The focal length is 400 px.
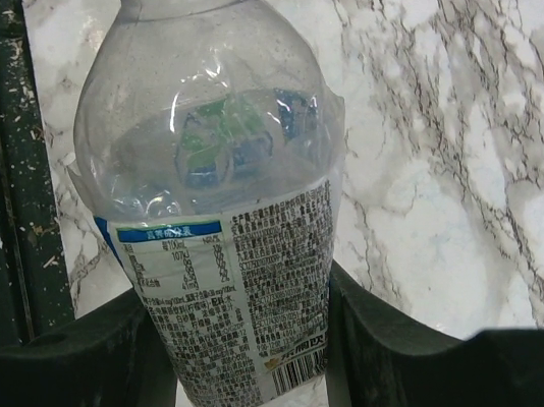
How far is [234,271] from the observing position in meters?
0.085

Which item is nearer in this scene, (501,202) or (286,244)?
(286,244)

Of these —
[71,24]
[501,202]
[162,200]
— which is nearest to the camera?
[162,200]

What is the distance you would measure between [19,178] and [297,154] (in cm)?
25.9

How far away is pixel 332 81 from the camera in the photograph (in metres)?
0.272

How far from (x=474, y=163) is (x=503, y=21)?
10.3 cm

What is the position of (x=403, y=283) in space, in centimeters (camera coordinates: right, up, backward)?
(9.1, -5.5, -27.3)

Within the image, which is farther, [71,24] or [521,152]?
[521,152]

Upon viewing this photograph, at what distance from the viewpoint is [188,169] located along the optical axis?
0.077m

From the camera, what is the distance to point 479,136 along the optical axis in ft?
0.918

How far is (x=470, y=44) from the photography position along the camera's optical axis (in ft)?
0.920

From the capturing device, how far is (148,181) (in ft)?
0.253

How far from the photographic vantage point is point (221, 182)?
0.077 meters

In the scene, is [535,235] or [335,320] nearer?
[335,320]

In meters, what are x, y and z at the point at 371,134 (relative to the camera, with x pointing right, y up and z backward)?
(0.068, 0.047, -0.273)

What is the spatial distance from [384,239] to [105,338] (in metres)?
0.226

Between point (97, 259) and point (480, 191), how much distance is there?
0.264 metres

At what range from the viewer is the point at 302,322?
0.085 m

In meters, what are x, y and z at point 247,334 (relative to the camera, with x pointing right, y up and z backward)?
(-0.006, -0.031, -0.094)

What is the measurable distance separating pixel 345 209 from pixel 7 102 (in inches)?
9.47

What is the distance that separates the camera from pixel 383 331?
0.075 m

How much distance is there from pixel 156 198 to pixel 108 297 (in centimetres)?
20.8

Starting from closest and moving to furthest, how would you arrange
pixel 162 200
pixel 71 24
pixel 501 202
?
pixel 162 200, pixel 71 24, pixel 501 202
